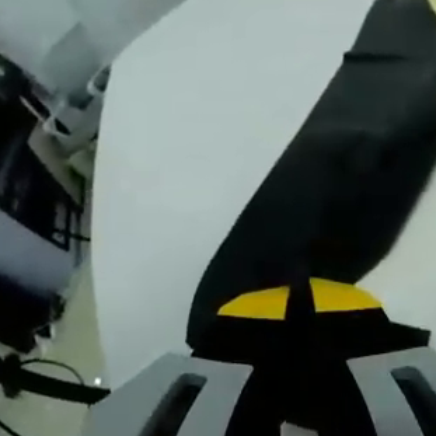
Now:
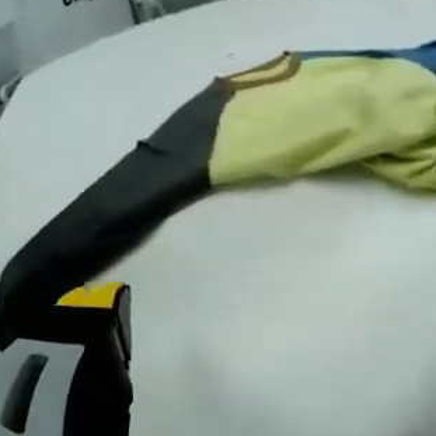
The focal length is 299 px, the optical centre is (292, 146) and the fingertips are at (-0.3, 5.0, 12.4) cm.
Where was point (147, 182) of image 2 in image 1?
[408, 92]
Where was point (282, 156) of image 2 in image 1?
out of view
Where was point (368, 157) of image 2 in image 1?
out of view
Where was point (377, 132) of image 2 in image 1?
out of view
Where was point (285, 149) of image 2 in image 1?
out of view
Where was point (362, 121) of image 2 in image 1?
out of view
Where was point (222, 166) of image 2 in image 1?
out of view
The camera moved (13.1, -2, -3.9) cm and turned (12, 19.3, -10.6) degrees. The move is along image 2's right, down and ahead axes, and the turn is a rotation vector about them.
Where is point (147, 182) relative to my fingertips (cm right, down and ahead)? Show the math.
In image 1: (408, 92)
Lens distortion: too large to triangulate
Depth ≈ 22.7 cm
Right of the camera ≈ -12.1 cm
Down from the camera ≈ 3.0 cm
Offset = (right, down, depth) − fingertips = (-12.1, 3.0, 22.7) − (-0.3, 5.0, 12.4) = (-11.8, -2.0, 10.3) cm
Between the fingers? no
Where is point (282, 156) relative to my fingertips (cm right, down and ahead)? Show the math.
In image 1: out of view, so can't triangulate
Depth ≈ 23.4 cm
Right of the camera = (x − centre x) × depth / focal length = (282 − 292) × 23.4 / 299 = -0.8 cm
Down from the camera = (y − centre y) × depth / focal length = (156 − 146) × 23.4 / 299 = 0.8 cm
Offset = (right, down, depth) − fingertips = (-0.8, 0.8, 23.4) − (-0.3, 5.0, 12.4) = (-0.5, -4.2, 11.0) cm
Between the fingers? no
